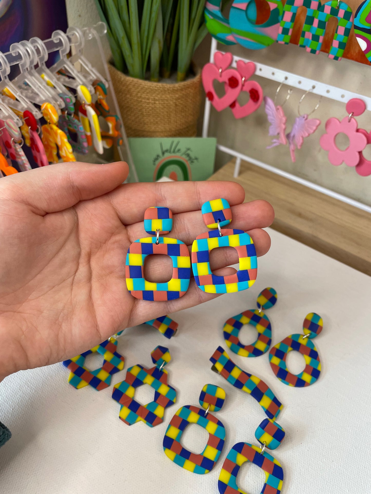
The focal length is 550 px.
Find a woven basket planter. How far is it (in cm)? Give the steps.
Location: (158, 106)
Edge pixels: (116, 96), (198, 114)
Apparent size = √((198 - 116)² + (114 - 96)²) = 84 px
Physical size ≈ 8.3 cm
Distance from the camera = focal length · physical size / apparent size = 550 · 8.3 / 84 = 54.3 cm
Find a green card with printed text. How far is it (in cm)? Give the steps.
Location: (173, 157)
Edge pixels: (132, 157), (215, 158)
Apparent size = √((215 - 132)² + (158 - 157)²) = 83 px
Physical size ≈ 8.5 cm
Distance from the camera = focal length · physical size / apparent size = 550 · 8.5 / 83 = 56.3 cm
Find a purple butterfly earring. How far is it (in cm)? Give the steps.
Location: (302, 127)
Edge pixels: (292, 160), (313, 86)
Apparent size = √((313 - 292)² + (160 - 86)²) = 77 px
Physical size ≈ 6.5 cm
Distance from the camera = focal length · physical size / apparent size = 550 · 6.5 / 77 = 46.4 cm
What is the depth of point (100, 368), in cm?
40.0
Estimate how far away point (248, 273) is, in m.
0.392
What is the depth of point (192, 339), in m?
0.420
